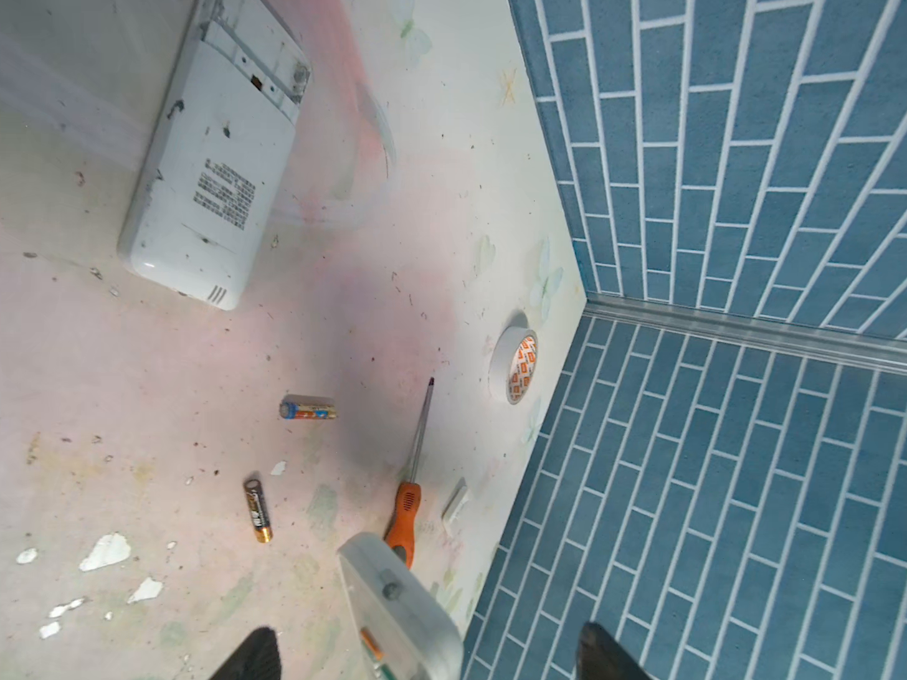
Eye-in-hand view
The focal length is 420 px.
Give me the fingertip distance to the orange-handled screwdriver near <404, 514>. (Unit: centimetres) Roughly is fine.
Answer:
The distance separating the orange-handled screwdriver near <404, 514> from the fingertips is 32 cm.
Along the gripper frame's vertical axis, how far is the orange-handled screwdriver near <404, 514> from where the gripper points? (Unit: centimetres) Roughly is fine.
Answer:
The TCP, moving up or down in the gripper's own frame to center on the orange-handled screwdriver near <404, 514>, needs to go 19 cm down.
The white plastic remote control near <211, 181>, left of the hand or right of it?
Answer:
The lateral correction needed for the white plastic remote control near <211, 181> is to the left.
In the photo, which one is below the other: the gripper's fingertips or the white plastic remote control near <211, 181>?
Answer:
In the photo, the gripper's fingertips are below the white plastic remote control near <211, 181>.
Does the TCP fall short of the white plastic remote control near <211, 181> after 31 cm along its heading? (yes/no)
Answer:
no
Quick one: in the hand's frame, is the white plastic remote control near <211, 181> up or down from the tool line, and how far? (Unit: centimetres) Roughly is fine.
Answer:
The gripper's vertical error to the white plastic remote control near <211, 181>, expressed in its own frame, is 9 cm up.
